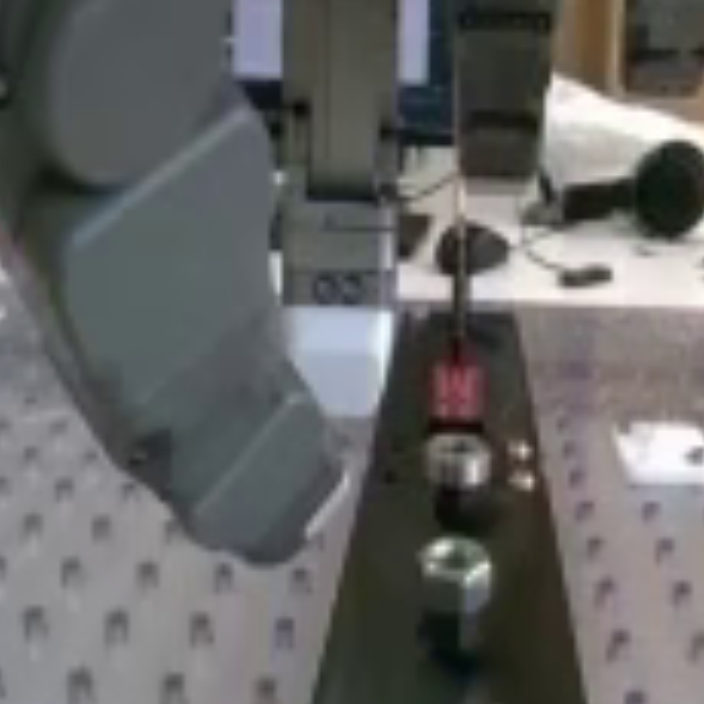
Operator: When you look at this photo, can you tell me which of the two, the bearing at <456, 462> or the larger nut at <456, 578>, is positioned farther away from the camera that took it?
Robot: the bearing
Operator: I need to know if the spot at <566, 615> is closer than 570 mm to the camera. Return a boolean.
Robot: true
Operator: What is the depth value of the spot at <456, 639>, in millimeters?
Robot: 221 mm
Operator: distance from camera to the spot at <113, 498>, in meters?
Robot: 0.326 m
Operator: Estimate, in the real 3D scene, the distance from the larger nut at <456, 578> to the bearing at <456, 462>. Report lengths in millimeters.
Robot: 70 mm
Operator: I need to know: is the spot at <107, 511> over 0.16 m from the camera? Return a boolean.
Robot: true
